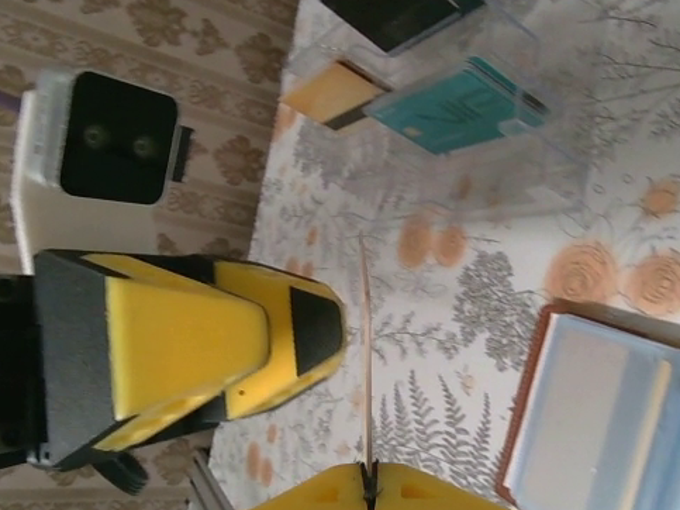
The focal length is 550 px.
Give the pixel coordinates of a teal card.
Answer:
(451, 106)

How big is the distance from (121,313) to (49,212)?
0.077 meters

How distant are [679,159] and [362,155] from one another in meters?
0.290

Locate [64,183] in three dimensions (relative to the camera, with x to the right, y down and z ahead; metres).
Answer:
(-0.092, -0.024, 0.187)

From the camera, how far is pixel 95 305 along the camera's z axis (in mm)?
139

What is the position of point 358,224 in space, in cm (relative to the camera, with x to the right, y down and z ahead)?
(1.6, -2.5, 47.2)

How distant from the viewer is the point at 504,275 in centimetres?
31.1

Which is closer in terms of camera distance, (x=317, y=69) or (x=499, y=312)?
(x=499, y=312)

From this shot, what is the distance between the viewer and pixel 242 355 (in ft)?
0.450

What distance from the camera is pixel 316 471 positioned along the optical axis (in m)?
0.458

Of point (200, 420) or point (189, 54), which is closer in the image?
point (200, 420)

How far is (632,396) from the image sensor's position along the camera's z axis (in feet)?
0.715

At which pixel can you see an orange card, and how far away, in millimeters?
(332,90), 359 millimeters

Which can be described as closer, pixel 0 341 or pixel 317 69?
pixel 0 341

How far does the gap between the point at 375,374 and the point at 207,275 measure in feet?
0.774

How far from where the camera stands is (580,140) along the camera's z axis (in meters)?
0.281

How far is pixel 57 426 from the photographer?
0.485 ft

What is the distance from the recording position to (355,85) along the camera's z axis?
1.120ft

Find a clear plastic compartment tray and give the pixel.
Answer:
[514,33]

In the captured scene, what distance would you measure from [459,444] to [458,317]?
0.076 metres
